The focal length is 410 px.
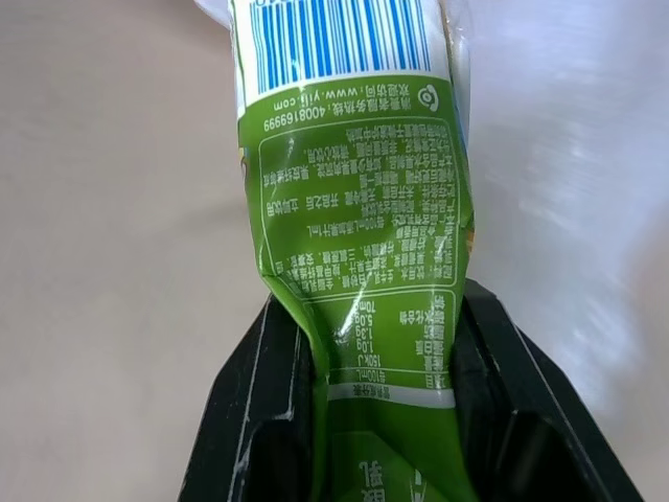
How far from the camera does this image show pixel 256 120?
0.077 meters

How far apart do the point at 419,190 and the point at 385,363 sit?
0.098 ft

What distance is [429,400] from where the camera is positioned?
0.222 feet

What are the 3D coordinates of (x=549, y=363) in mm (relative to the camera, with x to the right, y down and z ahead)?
(35, 18, 65)

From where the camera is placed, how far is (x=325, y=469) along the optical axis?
2.71 inches

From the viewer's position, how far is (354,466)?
0.069 meters

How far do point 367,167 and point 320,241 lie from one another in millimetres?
15

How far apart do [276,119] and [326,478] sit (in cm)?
6.3

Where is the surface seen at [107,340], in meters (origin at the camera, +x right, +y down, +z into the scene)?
(-0.088, 0.036, 0.162)

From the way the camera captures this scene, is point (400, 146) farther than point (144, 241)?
No

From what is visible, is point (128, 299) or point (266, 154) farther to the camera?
point (128, 299)

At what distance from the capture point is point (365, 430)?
0.229ft

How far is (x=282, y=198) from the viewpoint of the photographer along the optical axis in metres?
0.073

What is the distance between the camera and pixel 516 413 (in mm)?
58

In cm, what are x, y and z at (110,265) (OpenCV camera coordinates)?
(-9.1, 0.6, 17.1)

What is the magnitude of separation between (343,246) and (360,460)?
3.6 centimetres

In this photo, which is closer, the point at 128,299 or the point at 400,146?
the point at 400,146

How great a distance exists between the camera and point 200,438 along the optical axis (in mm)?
59

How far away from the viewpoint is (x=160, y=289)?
0.558 ft
